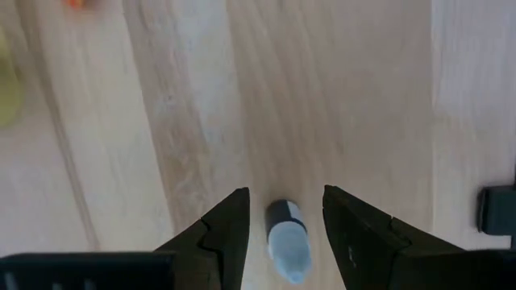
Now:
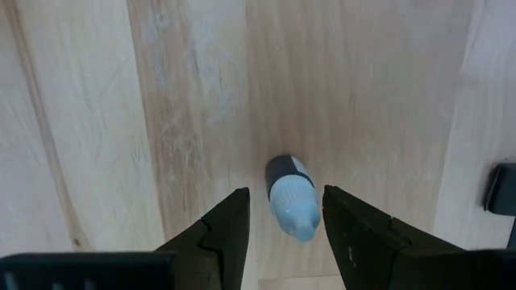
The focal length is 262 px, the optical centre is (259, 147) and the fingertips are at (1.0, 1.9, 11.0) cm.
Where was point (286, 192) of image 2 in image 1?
[281, 238]
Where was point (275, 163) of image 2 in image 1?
[273, 209]
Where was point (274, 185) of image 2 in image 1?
[272, 230]
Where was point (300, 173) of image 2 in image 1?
[294, 219]
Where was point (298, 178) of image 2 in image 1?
[293, 224]
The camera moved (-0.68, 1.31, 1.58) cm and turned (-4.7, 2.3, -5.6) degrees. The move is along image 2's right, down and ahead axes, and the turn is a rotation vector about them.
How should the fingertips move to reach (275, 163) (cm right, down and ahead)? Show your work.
Same point in image 1: (273, 209)
Lens distortion: small
Without the rotation = (273, 209) rotated by (4.7, -2.3, 5.6) degrees = (257, 187)
Disparity in y = 187 − 163 = 24 px
Pixels from centre = 187 − 147 = 40 px
Depth = (focal length × move down − pixels from centre × move ahead) / disparity = (262 × 1.31 − 40 × 1.58) / 24 = (343.22 − 63.2) / 24 = 280.02 / 24 = 11.7 cm
Right of the camera = (x − centre x) × depth / focal length = (275 − 259) × 11.7 / 262 = 0.7 cm
Down from the camera = (y − centre y) × depth / focal length = (163 − 147) × 11.7 / 262 = 0.7 cm
From the fingertips = (right, down, depth) − fingertips = (0.7, 0.7, 11.7) − (1.0, 1.9, 11.0) = (-0.3, -1.2, 0.7) cm
Between the fingers? maybe
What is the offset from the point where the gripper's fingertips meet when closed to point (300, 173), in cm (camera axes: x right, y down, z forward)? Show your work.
Same point in image 1: (294, 219)
Lens distortion: small
Without the rotation = (294, 219) rotated by (4.7, -2.3, 5.6) degrees = (277, 199)
Disparity in y = 199 − 173 = 26 px
Pixels from centre = 199 − 147 = 52 px
Depth = (focal length × move down − pixels from centre × move ahead) / disparity = (262 × 1.31 − 52 × 1.58) / 26 = (343.22 − 82.16) / 26 = 261.06 / 26 = 10.0 cm
Right of the camera = (x − centre x) × depth / focal length = (300 − 259) × 10.0 / 262 = 1.6 cm
Down from the camera = (y − centre y) × depth / focal length = (173 − 147) × 10.0 / 262 = 1.0 cm
From the fingertips = (right, down, depth) − fingertips = (1.6, 1.0, 10.0) − (1.0, 1.9, 11.0) = (0.6, -0.9, -1.0) cm
Between the fingers? maybe
